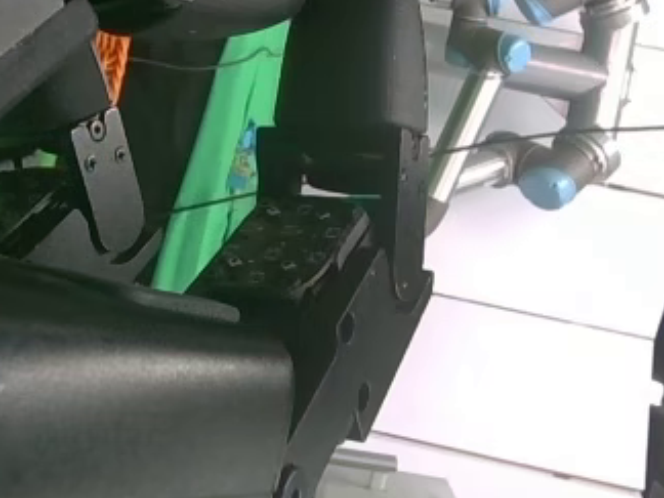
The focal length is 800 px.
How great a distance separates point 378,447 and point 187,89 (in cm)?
127.9

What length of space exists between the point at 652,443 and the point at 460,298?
2.92m

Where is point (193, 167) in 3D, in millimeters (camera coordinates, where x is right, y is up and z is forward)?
(-162, 96, 921)

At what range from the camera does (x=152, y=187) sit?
2.993 feet

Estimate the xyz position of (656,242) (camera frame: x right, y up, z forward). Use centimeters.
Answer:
(79.9, 1.8, 199.6)

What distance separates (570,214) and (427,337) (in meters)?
0.47

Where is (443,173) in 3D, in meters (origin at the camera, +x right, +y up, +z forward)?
(0.212, 0.147, 1.528)

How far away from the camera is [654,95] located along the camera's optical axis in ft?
6.42

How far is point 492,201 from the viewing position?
2.02 m

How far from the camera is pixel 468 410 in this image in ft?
6.53

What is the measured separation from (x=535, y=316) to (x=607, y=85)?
61.6 centimetres

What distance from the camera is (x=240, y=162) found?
1.03 metres

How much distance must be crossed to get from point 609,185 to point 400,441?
80.8cm

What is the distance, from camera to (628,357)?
6.708ft

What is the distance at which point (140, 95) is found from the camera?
0.91 m

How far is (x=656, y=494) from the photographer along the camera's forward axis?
14.248ft

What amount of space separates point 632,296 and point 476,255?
39.8 centimetres

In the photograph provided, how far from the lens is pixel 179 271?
0.90 meters
